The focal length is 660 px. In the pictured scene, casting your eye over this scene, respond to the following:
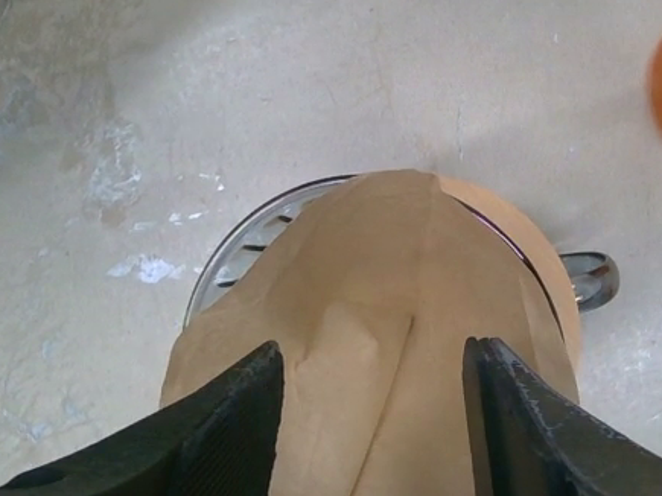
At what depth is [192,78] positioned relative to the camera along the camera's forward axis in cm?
35.2

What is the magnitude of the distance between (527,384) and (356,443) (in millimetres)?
51

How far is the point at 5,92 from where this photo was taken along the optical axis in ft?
1.21

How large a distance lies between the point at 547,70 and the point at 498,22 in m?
0.04

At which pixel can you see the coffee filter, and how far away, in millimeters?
[402, 251], 156 millimeters

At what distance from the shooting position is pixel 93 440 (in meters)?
0.38

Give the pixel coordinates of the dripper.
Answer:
(230,257)

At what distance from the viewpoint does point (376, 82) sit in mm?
337

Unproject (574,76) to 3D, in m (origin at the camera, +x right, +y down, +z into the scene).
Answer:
(0.125, -0.088, 0.320)

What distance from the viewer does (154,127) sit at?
1.175ft

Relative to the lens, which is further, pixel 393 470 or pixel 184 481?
pixel 393 470

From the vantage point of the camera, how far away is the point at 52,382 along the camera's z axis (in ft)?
1.25

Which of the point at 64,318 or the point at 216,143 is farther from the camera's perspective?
the point at 64,318

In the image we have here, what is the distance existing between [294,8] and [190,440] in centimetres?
29.2

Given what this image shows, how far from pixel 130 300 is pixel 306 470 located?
0.24 metres

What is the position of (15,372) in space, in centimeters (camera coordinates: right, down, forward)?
(-17.1, 6.8, 38.4)

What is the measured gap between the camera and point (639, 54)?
314mm

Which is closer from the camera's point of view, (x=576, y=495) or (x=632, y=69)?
(x=576, y=495)

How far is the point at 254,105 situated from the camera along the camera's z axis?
1.143ft
